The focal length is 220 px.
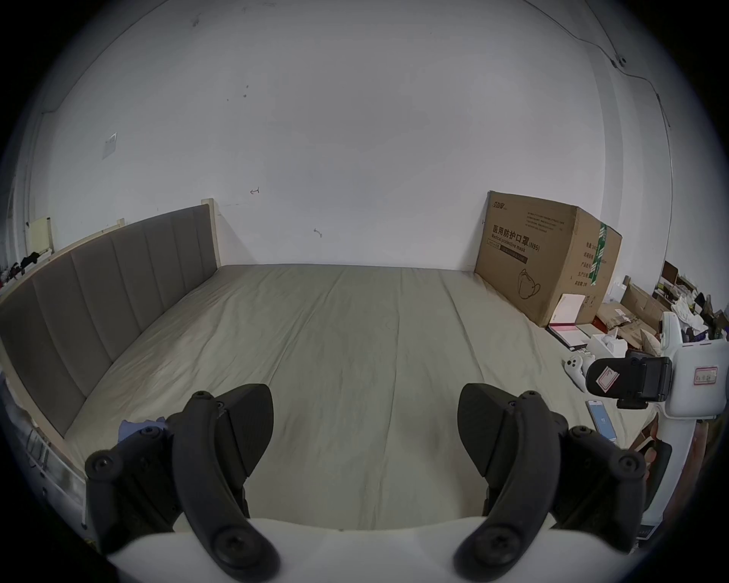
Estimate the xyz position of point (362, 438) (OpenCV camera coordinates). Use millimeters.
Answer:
(-4, 255, 321)

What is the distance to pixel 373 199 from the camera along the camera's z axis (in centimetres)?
100.9

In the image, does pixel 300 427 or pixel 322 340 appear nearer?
pixel 300 427

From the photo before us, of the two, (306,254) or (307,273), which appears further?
(306,254)

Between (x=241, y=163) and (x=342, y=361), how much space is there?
3.460 feet

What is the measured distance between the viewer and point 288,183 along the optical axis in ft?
3.06

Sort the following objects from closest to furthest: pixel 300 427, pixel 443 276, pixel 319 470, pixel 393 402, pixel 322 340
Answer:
pixel 319 470 → pixel 300 427 → pixel 393 402 → pixel 322 340 → pixel 443 276

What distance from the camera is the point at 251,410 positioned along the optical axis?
0.255ft

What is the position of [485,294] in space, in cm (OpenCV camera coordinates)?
(56.5, 0.8, 91.1)

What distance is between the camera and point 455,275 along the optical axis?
3.630 ft

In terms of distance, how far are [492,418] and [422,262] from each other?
116.3 centimetres

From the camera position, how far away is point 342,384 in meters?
0.43

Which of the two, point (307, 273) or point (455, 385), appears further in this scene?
point (307, 273)

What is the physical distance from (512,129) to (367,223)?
1.06 metres

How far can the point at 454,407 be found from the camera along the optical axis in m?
0.38

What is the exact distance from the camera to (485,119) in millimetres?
809

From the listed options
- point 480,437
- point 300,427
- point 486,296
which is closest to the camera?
point 480,437

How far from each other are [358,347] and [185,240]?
86.5 cm

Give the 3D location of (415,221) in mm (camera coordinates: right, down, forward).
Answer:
(265, -374, 1072)

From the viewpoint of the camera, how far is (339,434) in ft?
1.07

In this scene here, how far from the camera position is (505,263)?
0.93m

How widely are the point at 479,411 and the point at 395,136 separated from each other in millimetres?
1138

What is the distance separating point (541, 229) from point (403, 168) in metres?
0.70
